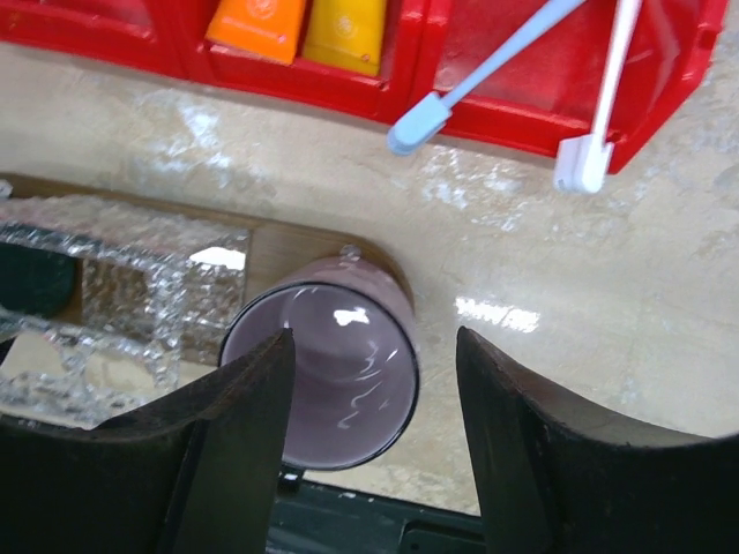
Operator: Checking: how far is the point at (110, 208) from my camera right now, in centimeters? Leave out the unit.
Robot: 24.1
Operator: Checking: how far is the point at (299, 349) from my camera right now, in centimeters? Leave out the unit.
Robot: 27.0
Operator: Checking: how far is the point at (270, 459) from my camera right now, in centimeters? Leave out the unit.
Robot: 11.2
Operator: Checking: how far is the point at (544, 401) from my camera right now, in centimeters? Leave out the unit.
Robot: 8.6
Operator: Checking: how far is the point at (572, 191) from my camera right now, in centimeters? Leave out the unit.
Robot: 22.8
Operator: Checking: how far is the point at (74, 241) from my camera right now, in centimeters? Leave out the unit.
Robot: 19.3
